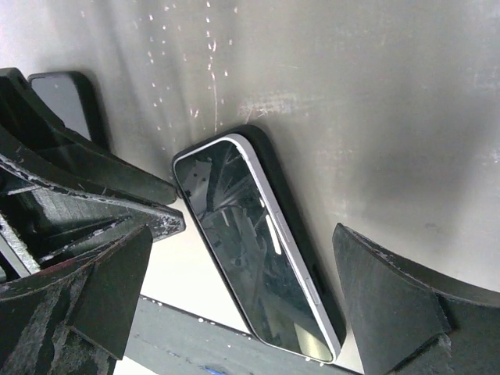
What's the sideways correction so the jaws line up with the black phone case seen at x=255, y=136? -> 0.7 cm to the right, more or less.
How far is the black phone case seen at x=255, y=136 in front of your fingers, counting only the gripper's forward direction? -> The black phone case seen at x=255, y=136: 4.7 cm.
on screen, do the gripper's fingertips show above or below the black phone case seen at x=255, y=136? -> The gripper's fingertips appear below the black phone case seen at x=255, y=136 in the image.
